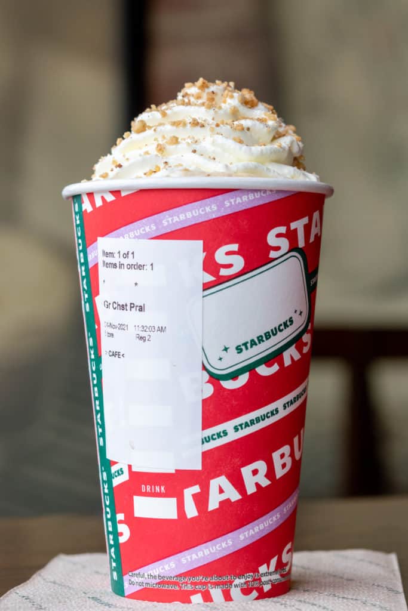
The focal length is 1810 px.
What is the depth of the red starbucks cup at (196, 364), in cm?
55.7
